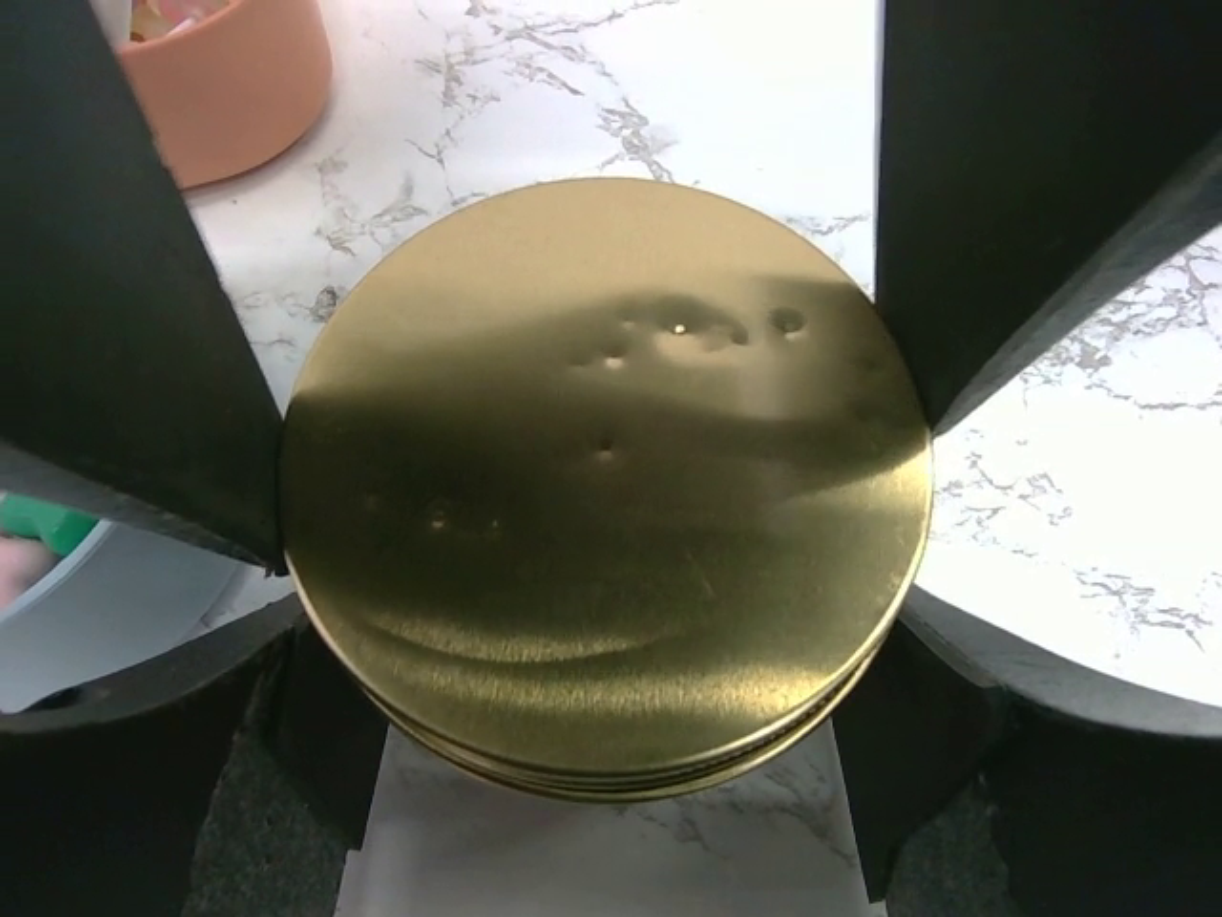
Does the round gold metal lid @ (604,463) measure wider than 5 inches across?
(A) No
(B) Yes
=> A
